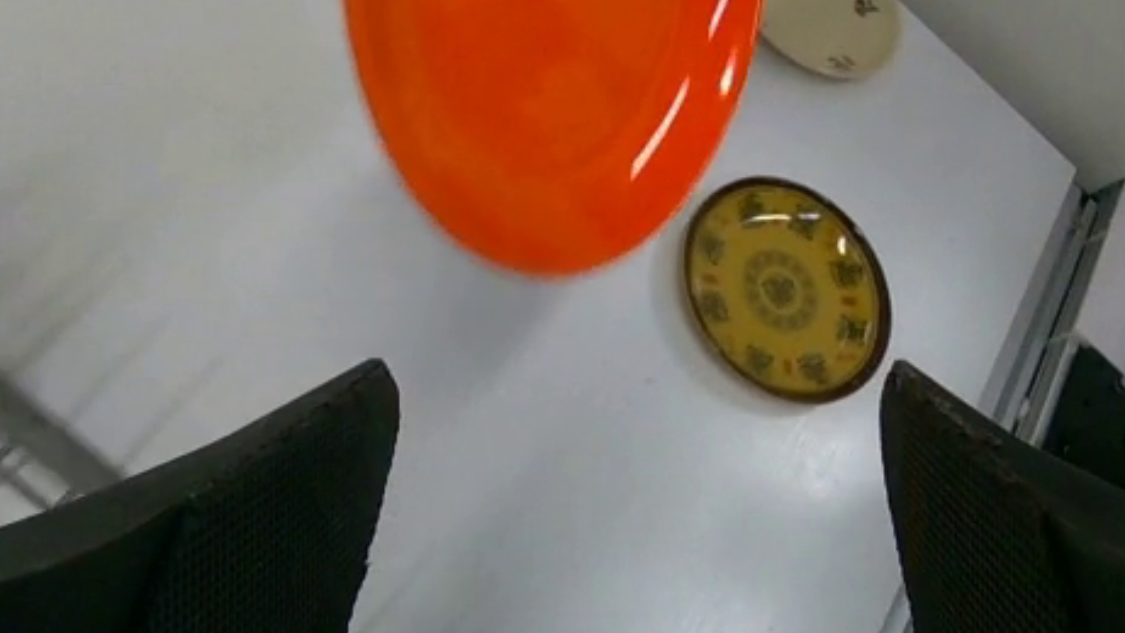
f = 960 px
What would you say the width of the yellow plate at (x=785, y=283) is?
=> 5.9 inches
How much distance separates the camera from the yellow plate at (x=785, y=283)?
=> 23.9 inches
